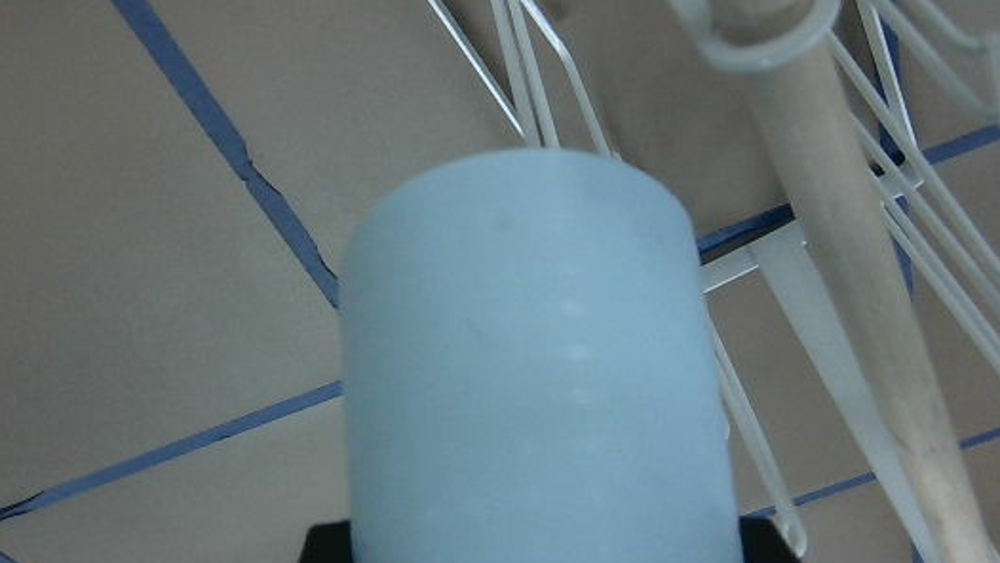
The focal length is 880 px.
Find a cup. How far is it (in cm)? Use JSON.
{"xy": [535, 411], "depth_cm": 12.5}
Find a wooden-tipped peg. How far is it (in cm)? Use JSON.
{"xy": [824, 194], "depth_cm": 14.0}
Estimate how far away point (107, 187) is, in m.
0.324
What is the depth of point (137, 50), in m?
0.292
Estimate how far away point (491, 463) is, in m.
0.124
